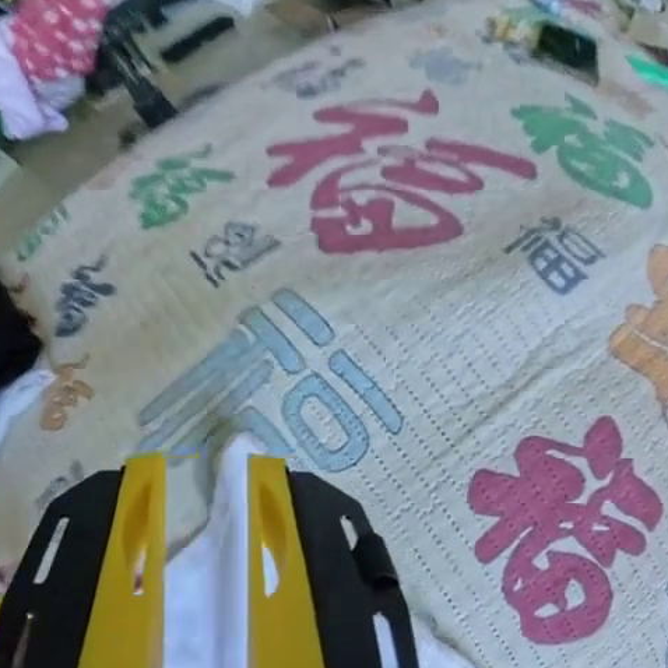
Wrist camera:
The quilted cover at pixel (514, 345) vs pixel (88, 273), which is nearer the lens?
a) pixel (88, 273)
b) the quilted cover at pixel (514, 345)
b) the quilted cover at pixel (514, 345)
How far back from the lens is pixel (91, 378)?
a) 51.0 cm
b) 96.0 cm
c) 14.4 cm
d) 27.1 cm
d) 27.1 cm
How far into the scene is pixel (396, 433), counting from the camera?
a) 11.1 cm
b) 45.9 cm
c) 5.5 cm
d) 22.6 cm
d) 22.6 cm
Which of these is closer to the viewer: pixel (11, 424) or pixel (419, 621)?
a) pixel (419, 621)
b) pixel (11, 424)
a) pixel (419, 621)
